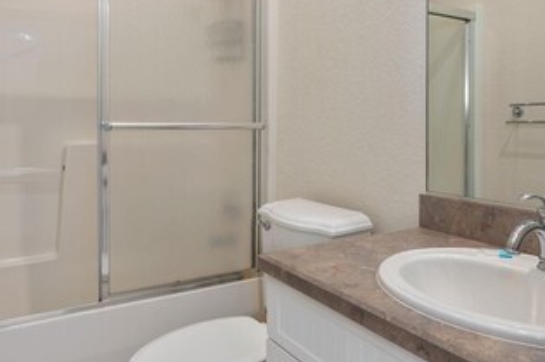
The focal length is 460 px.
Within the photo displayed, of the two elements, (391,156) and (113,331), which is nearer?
(391,156)

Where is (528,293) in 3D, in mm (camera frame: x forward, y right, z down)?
(911, 509, 218)

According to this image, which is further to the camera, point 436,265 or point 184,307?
point 184,307

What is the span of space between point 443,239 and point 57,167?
5.88ft

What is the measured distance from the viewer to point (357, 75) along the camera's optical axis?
155 cm

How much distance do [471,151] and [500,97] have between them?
0.16 meters

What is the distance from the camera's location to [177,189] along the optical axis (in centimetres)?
202

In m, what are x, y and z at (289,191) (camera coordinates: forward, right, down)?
(2.01, 0.08, 0.03)

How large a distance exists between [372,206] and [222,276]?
874mm

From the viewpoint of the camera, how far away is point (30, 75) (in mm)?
2140

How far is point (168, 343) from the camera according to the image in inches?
61.2

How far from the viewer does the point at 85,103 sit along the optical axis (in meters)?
2.25

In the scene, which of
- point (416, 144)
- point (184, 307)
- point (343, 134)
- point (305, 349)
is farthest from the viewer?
point (184, 307)

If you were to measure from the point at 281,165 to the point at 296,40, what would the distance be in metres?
0.55

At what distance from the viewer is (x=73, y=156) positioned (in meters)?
2.25

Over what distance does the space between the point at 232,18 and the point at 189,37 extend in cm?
23

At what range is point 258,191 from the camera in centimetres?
216

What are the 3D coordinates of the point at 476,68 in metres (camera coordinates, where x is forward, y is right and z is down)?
(1.18, 0.55, -0.30)

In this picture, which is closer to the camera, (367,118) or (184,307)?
(367,118)

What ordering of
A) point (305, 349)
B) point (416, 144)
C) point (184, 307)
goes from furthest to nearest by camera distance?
point (184, 307) → point (416, 144) → point (305, 349)

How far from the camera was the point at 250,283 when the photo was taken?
7.13 feet

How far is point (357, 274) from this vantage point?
3.11 feet

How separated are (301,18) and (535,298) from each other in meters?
1.35
